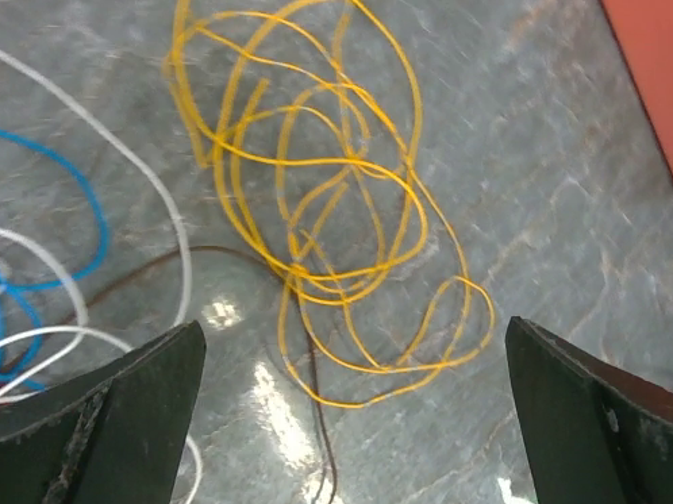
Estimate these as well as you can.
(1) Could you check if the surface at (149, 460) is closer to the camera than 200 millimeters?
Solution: yes
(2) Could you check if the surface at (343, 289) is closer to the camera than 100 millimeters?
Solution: no
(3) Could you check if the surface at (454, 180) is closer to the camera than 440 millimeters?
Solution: yes
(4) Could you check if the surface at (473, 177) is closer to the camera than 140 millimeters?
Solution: no
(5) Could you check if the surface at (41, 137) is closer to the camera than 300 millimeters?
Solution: yes
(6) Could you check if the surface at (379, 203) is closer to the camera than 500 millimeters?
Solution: yes
